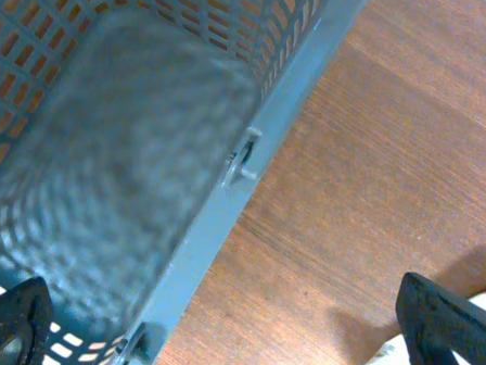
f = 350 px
Taken left-right from the claw, the basket at pixel (91, 93) is located 6.5 inches left.
Relative to the camera, the basket at pixel (91, 93) sits at a depth of 16.7 inches.
